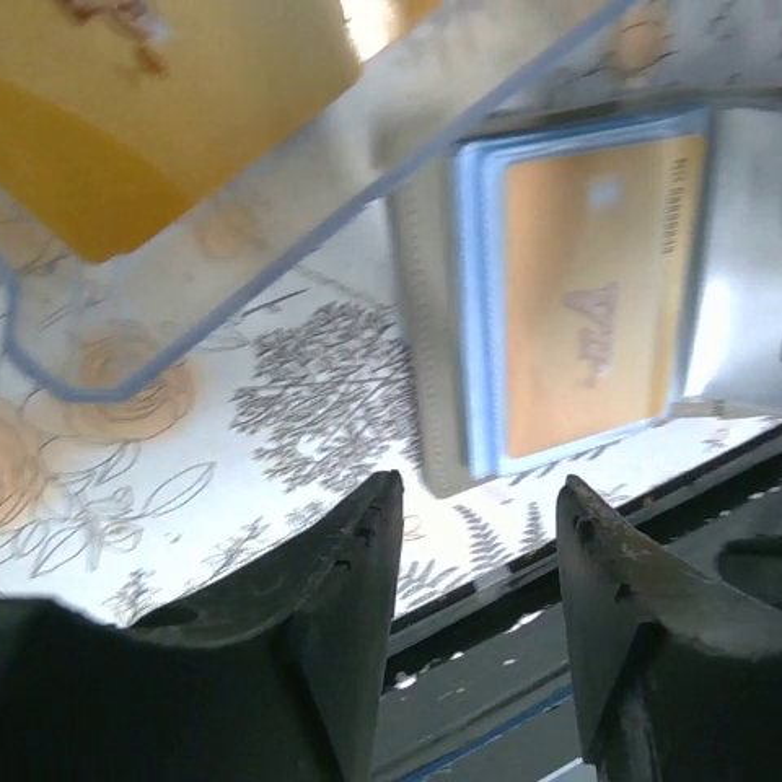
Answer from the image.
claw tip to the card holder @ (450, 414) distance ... 52 millimetres
